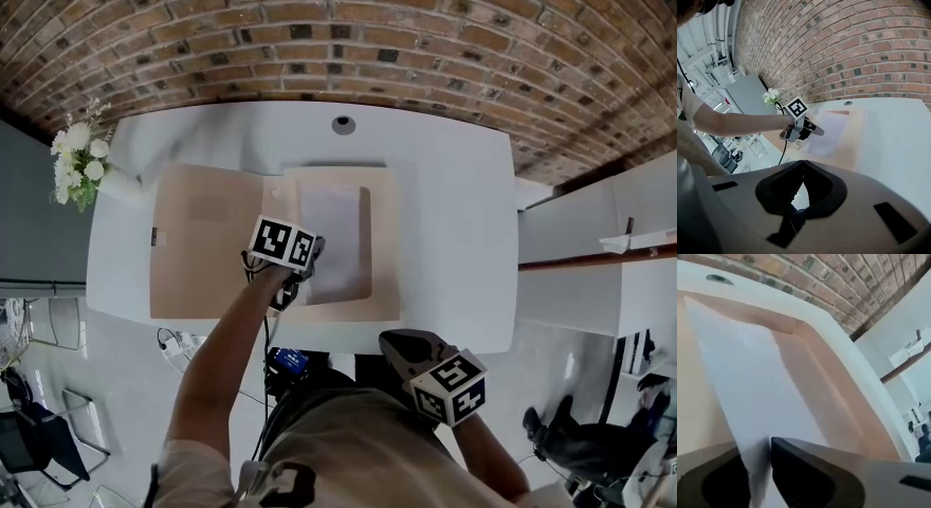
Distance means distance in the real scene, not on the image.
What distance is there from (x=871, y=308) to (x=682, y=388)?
3.527 ft

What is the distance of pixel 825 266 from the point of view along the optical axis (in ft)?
1.369

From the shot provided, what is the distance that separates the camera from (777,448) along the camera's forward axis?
9.5 centimetres

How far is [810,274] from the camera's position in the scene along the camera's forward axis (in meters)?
0.420

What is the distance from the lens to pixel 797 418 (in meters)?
0.160

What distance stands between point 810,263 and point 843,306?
364 mm

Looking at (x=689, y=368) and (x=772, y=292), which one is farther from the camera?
(x=772, y=292)

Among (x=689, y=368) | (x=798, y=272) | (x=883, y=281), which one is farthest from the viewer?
(x=883, y=281)

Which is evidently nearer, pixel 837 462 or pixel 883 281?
pixel 837 462

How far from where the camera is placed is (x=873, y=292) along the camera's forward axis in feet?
2.356

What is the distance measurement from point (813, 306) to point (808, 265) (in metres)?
0.146

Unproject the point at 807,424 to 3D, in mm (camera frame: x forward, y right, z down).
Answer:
(165, 5, 49)

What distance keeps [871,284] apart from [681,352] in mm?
849

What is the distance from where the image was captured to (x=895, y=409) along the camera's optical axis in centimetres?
45.2

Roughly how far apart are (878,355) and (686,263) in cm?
109.2

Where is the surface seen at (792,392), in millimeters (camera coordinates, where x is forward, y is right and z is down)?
(170, -13, 14)

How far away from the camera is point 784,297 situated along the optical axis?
0.367m

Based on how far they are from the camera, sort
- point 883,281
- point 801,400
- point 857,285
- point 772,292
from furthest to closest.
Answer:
point 883,281
point 857,285
point 772,292
point 801,400

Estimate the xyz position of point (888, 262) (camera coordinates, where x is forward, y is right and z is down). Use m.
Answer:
(0.547, 0.438, -0.538)

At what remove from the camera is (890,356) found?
0.938 meters

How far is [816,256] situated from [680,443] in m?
0.534

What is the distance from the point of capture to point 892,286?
77.0 cm

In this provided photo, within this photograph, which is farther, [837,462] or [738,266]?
[738,266]
